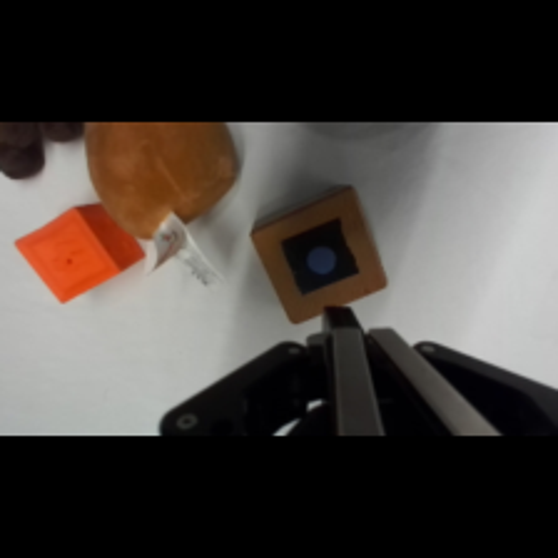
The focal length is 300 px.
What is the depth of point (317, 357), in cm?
11.7
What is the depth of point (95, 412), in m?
0.33
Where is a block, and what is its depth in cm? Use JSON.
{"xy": [320, 255], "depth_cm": 24.2}
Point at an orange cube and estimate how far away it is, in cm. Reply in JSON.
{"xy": [78, 252], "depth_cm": 22.8}
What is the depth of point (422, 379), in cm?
8.6
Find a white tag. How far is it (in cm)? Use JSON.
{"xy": [188, 252], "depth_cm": 20.5}
